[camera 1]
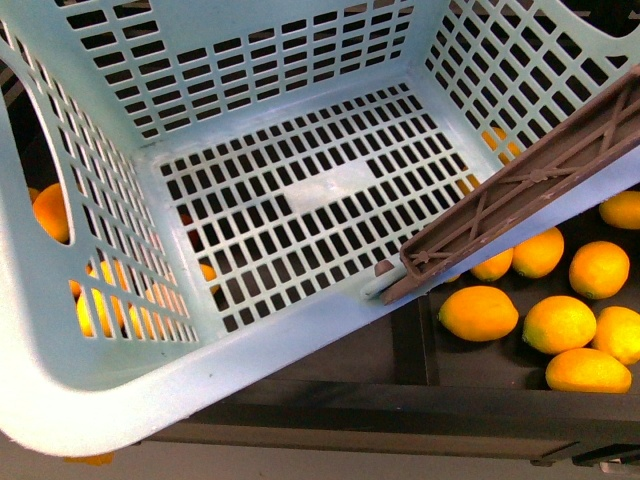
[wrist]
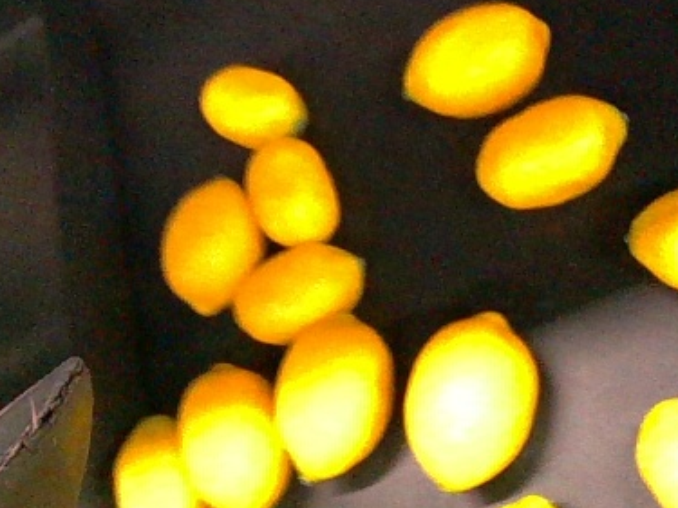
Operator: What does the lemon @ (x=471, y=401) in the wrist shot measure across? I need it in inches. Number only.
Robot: 3.1
